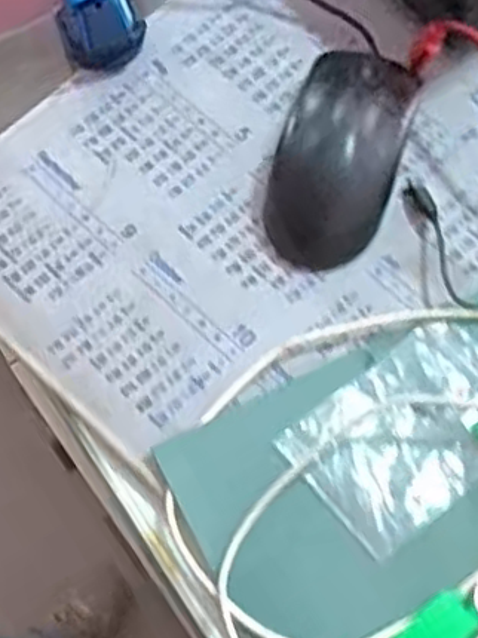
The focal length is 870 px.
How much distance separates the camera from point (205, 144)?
46.0 cm

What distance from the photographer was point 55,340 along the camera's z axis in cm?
41.5

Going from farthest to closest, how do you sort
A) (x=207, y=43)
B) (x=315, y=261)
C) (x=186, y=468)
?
1. (x=207, y=43)
2. (x=315, y=261)
3. (x=186, y=468)

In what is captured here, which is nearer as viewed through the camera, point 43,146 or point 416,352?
point 416,352

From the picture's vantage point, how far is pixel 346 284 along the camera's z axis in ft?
1.40

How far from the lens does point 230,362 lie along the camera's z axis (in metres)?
0.41

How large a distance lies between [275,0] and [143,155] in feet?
0.38

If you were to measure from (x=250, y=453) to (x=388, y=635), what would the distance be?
0.325 feet

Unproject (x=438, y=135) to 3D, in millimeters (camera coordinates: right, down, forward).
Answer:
(99, -87, 459)

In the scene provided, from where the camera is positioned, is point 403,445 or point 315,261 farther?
point 315,261

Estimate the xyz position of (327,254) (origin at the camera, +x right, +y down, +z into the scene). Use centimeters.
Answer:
(4.2, -2.9, 43.1)

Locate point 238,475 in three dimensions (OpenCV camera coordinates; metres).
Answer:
(0.000, 0.069, 0.380)

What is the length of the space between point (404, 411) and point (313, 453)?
47mm

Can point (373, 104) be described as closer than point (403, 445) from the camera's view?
No

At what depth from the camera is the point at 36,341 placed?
1.358 feet

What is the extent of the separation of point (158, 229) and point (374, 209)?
10.4 cm

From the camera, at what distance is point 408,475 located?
14.92 inches

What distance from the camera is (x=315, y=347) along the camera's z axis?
0.41 m

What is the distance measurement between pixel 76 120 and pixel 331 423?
0.673ft

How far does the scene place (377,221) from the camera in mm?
433

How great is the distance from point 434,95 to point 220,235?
0.13 meters

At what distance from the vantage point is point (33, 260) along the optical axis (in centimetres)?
43.3

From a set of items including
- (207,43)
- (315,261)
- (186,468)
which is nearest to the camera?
(186,468)
